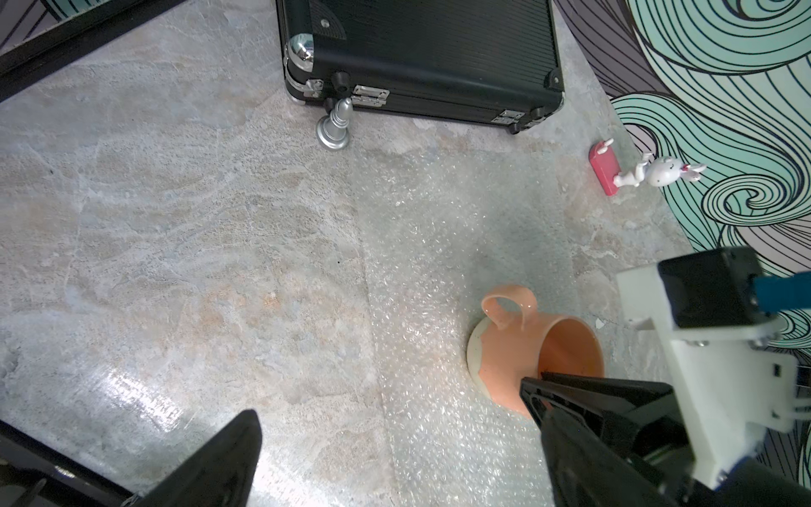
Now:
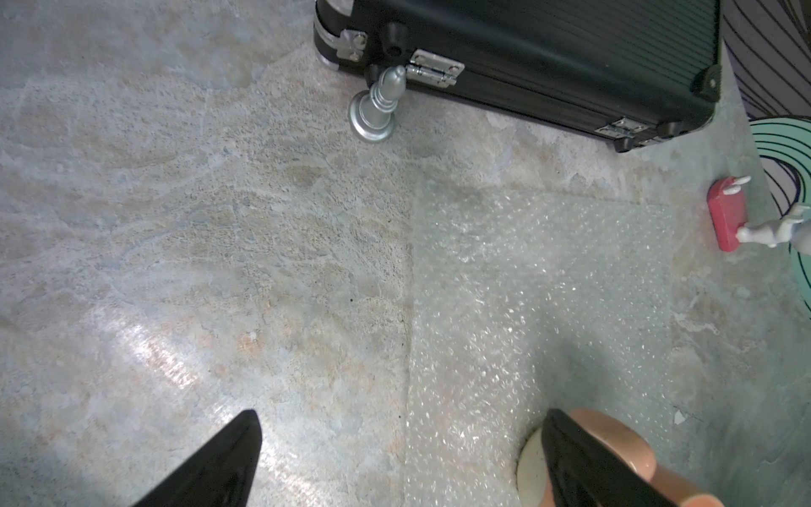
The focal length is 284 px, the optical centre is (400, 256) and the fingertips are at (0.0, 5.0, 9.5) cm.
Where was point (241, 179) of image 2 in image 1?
[249, 187]
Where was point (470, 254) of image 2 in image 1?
[417, 219]
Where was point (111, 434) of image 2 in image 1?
[185, 374]
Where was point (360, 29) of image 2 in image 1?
[318, 78]
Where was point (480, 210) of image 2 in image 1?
[418, 187]
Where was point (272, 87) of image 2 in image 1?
[261, 122]
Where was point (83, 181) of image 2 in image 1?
[143, 202]
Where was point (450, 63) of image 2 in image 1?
[379, 90]
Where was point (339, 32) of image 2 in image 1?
[305, 81]
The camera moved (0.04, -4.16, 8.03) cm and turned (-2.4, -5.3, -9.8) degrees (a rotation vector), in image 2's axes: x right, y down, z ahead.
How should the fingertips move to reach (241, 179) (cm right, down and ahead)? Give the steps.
Match in image 1: (249, 187)
Lens distortion: small
With the camera's turn undone = (249, 187) rotated by (2.4, 5.3, 9.8) degrees = (294, 156)
Parallax in x = 294 - 241 = 53 px
Pixels from centre = 294 - 400 = -106 px
Depth = (focal length × move right - pixels from centre × move ahead) / parallax = (284 × 0.04 - (-106) × 8.03) / 53 = (11.36 - (-851.18)) / 53 = 862.54 / 53 = 16.3 cm
Right of the camera ≈ -9.1 cm
Down from the camera ≈ -4.2 cm
From the fingertips = (right, down, depth) - fingertips = (-9.1, -4.2, 16.3) - (0.0, 5.0, 9.5) = (-9.1, -9.2, 6.8) cm
Between the fingers? no
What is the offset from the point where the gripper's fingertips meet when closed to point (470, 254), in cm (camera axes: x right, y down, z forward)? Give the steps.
Match in image 1: (417, 219)
Lens distortion: small, but non-square pixels can throw off triangulation
Depth by eye ≈ 21.9 cm
Right of the camera = (x - centre x) × depth / focal length = (470 - 400) × 21.9 / 284 = 5.4 cm
Down from the camera = (y - centre y) × depth / focal length = (254 - 256) × 21.9 / 284 = -0.2 cm
From the fingertips = (right, down, depth) - fingertips = (5.4, -0.2, 21.9) - (0.0, 5.0, 9.5) = (5.4, -5.2, 12.4) cm
Between the fingers? no
